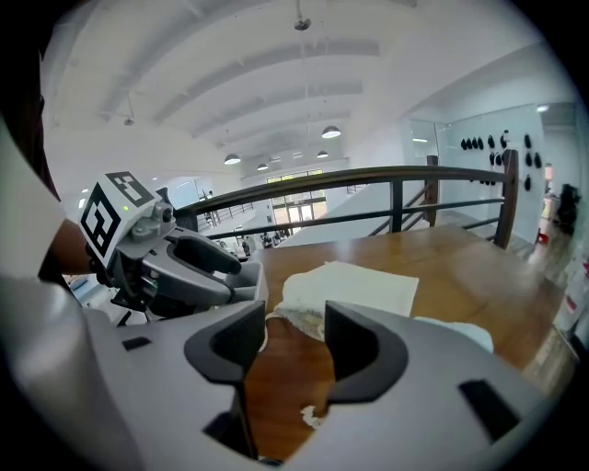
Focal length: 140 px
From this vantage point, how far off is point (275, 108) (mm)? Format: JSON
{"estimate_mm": 3336}

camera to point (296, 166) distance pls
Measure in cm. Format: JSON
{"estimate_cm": 668.4}

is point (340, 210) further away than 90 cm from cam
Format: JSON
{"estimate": true}

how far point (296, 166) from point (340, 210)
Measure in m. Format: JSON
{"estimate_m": 5.495}

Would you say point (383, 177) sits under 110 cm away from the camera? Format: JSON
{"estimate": true}

